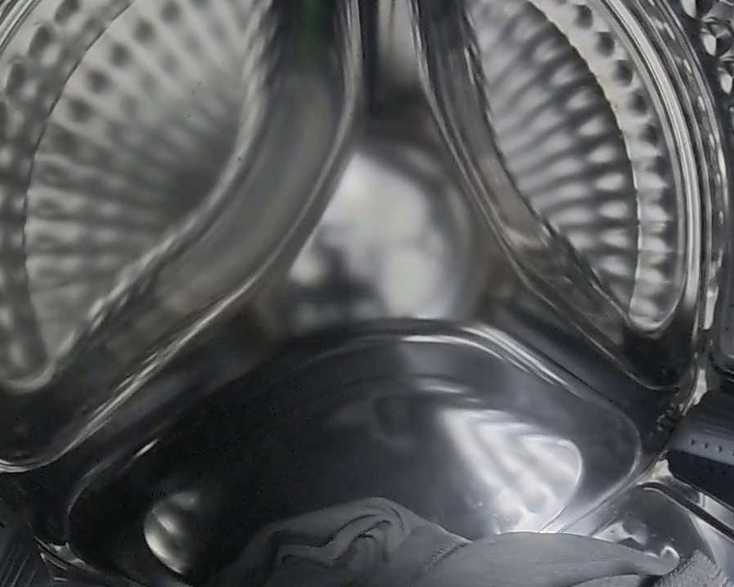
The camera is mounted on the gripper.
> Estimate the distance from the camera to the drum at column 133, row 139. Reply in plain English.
The drum at column 133, row 139 lies at roughly 6.8 in from the camera.
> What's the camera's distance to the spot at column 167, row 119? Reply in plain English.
The camera is separated from the spot at column 167, row 119 by 6.9 in.
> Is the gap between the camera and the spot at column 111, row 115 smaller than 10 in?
Yes
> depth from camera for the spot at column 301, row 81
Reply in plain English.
In this image, the depth of the spot at column 301, row 81 is roughly 6.9 in.
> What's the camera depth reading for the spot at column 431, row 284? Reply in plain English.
From the lens, the spot at column 431, row 284 is about 7.4 in away.
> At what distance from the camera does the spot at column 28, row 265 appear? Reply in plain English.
The depth of the spot at column 28, row 265 is 6.9 in.
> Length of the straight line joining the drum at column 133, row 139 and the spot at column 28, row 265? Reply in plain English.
The actual distance between the drum at column 133, row 139 and the spot at column 28, row 265 is close to 3.1 in.
